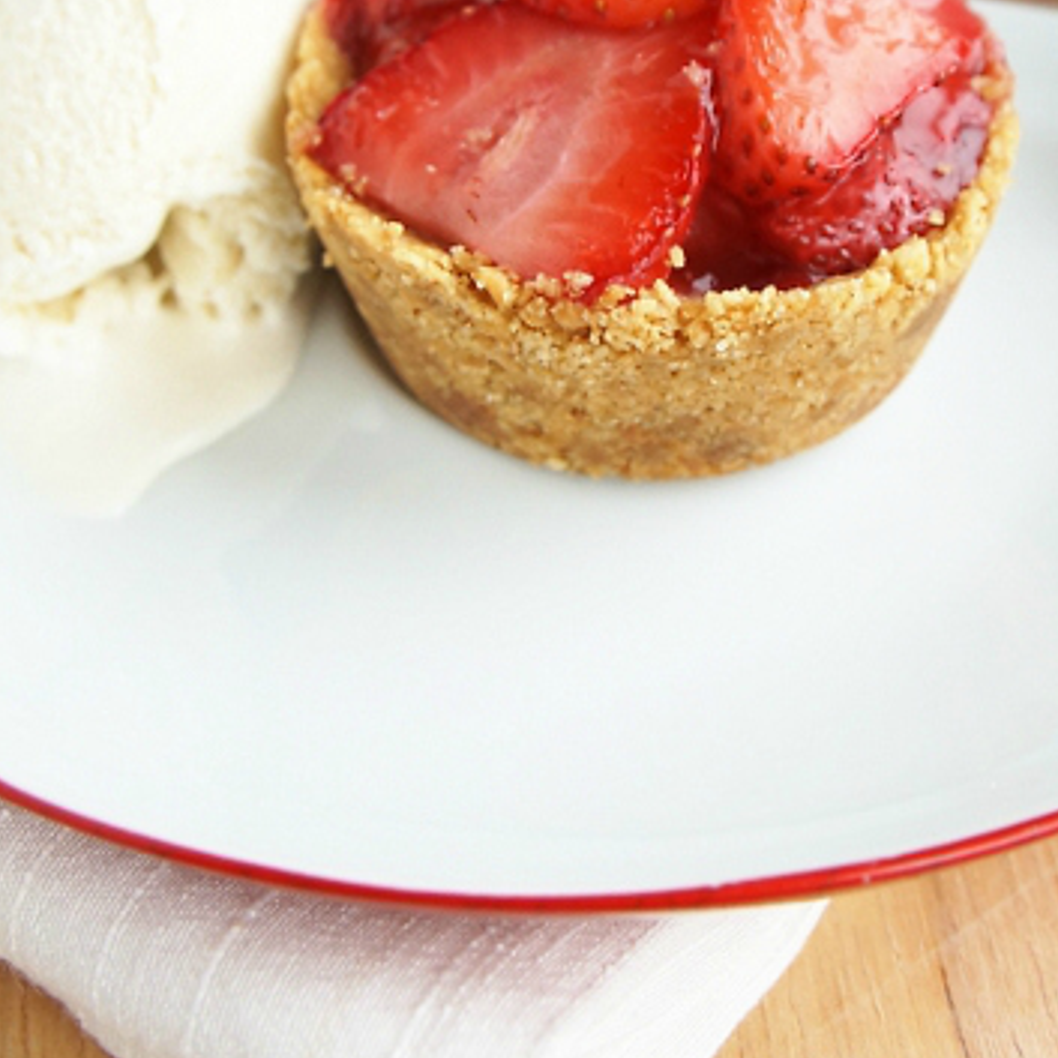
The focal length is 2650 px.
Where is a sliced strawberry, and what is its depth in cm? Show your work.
Pixel: (531, 142)
Edge pixels: (322, 121), (708, 160)
Size in pixels = sqrt((708 - 322)^2 + (160 - 121)^2) = 388 px
Actual size ≈ 4.1 cm
Depth = focal length * actual size / size in pixels = 2650 * 4.1 / 388 = 28.0 cm
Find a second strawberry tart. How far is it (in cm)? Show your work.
Pixel: (654, 160)
Edge pixels: (301, 178), (1014, 142)
Size in pixels = sqrt((1014 - 301)^2 + (178 - 142)^2) = 714 px
Actual size ≈ 7.6 cm
Depth = focal length * actual size / size in pixels = 2650 * 7.6 / 714 = 28.2 cm
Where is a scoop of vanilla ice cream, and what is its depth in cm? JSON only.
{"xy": [127, 106], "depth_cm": 29.7}
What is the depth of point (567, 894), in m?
0.242
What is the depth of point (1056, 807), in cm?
24.8
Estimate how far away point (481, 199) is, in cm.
27.8
